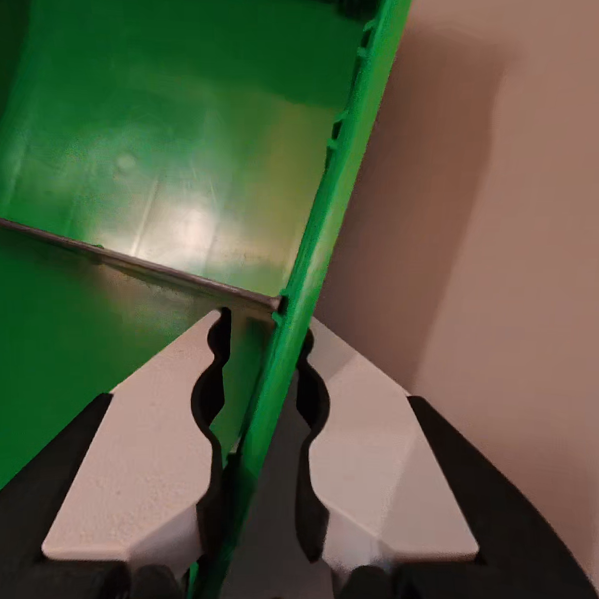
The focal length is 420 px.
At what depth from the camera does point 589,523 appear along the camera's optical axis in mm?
171

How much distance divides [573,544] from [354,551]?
6.22 inches

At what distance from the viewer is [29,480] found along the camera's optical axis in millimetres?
66

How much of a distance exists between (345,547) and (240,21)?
8.08 inches

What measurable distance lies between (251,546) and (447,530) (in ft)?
0.47

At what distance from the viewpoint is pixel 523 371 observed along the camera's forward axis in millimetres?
178

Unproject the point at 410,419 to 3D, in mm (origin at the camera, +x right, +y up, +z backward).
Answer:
(23, -26, -87)

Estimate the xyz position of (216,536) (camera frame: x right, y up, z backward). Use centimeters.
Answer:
(-1.6, -4.5, -7.3)

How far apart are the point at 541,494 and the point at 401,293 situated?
0.330 feet

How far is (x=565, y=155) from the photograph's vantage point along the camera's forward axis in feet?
0.61

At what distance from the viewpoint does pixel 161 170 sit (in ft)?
0.61

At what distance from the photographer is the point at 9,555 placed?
2.11 inches

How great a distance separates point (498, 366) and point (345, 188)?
0.399ft

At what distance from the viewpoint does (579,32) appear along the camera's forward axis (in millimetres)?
191

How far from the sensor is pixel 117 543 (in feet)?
0.19

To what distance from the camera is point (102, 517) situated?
6.1 cm

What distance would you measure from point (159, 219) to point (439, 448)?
0.15 m

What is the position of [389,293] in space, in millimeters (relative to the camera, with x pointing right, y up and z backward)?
(38, 1, -185)
